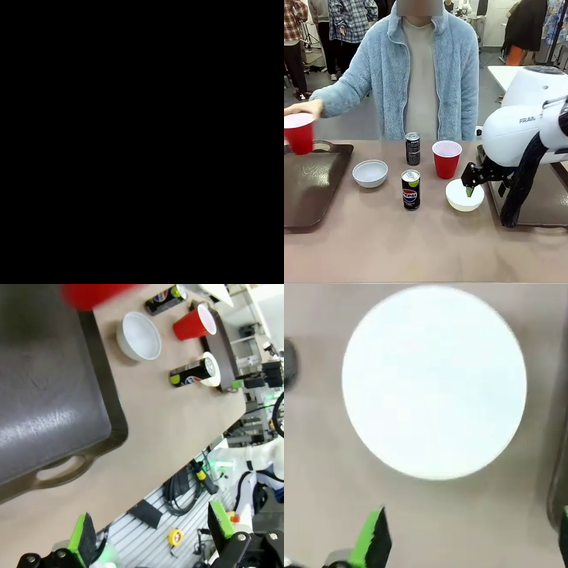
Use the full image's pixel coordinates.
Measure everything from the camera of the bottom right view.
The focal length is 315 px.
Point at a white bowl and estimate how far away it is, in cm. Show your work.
Position in the image: (434, 382)
Edge pixels: (434, 286), (434, 479)
Size in the image = 479 − 286 = 193 px
Actual size ≈ 11.4 cm
Depth = focal length × actual size / size in the image = 315 × 11.4 / 193 = 18.6 cm
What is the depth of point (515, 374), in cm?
16.8
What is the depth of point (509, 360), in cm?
16.7
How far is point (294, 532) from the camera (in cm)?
29.5
